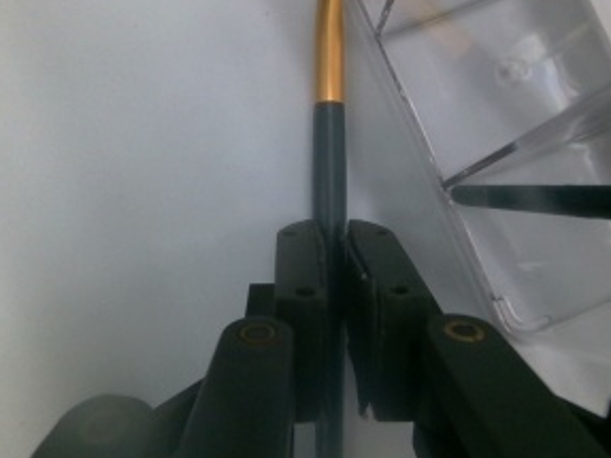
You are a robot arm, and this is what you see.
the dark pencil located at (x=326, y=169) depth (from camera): 104 mm.
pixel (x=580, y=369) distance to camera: 115 mm.
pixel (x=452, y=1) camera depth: 121 mm.
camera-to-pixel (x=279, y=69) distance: 120 mm.
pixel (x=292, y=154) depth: 117 mm.
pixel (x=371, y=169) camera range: 118 mm.
